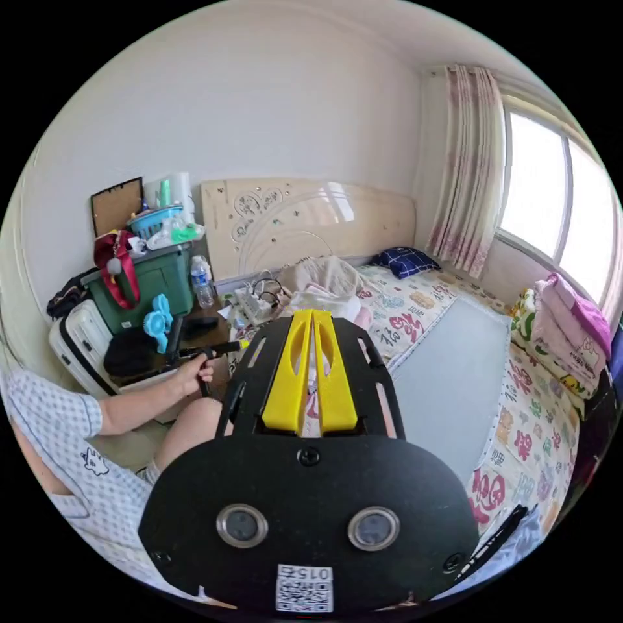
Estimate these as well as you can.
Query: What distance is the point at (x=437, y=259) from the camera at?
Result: 2.51 m
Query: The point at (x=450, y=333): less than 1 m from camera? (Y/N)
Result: N
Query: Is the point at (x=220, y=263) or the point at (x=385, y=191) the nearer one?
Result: the point at (x=220, y=263)
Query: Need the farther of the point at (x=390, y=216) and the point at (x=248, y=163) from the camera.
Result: the point at (x=390, y=216)
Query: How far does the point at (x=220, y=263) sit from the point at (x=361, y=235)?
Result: 1.74 m
